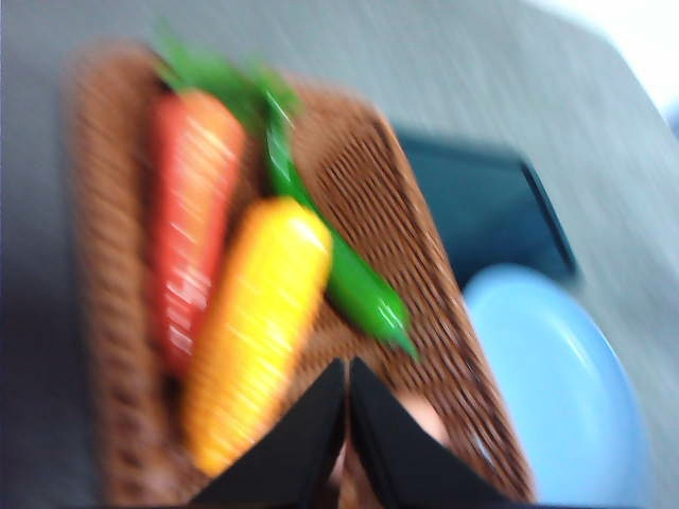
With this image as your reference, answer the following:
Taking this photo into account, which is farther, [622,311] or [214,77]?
[622,311]

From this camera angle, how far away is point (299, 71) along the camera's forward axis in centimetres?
42.0

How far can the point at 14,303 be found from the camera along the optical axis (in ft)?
0.740

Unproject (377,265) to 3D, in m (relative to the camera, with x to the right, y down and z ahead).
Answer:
(0.016, 0.008, 0.319)

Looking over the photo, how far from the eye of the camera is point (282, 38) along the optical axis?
43.0cm

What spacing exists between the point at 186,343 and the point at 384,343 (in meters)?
0.124

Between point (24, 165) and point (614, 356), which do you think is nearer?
point (24, 165)

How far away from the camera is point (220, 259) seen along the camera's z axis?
26.0cm

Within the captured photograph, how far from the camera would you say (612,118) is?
2.619 ft

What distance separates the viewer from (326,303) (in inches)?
11.87

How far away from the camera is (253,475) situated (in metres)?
0.074

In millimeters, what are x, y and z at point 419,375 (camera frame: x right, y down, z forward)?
(40, 74, 293)

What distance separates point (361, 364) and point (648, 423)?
44.8cm

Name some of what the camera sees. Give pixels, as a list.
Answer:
- egg (424, 417)

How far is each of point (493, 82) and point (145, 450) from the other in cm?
59.4

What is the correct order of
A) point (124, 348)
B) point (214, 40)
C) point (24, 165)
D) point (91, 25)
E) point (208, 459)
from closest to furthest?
point (124, 348)
point (208, 459)
point (24, 165)
point (91, 25)
point (214, 40)

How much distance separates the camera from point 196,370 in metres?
0.219

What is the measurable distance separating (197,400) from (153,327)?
0.138ft
